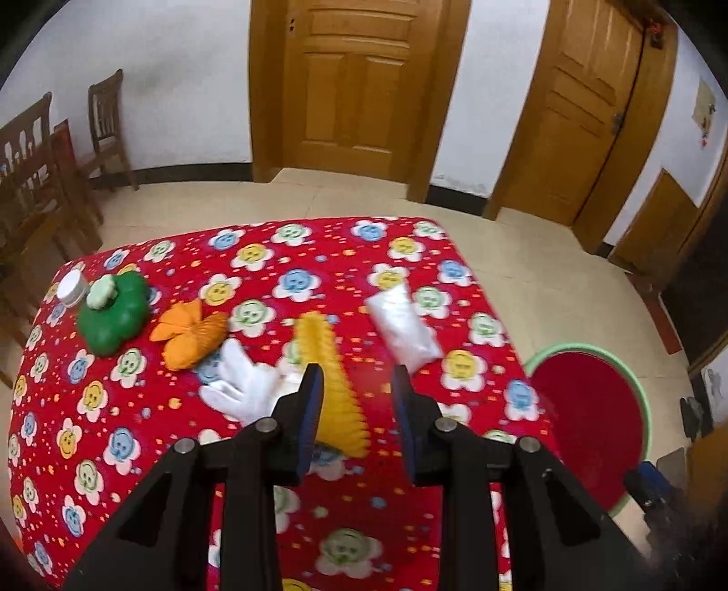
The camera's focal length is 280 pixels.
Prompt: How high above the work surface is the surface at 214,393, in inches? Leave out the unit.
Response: 0.8

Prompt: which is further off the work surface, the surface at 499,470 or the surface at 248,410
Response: surface at 499,470

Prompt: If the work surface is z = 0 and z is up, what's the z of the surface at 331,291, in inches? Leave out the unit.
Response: 0.0

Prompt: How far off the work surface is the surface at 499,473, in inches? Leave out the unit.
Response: 4.4

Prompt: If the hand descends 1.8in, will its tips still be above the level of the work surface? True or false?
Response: True

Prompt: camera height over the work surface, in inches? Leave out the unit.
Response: 7.4

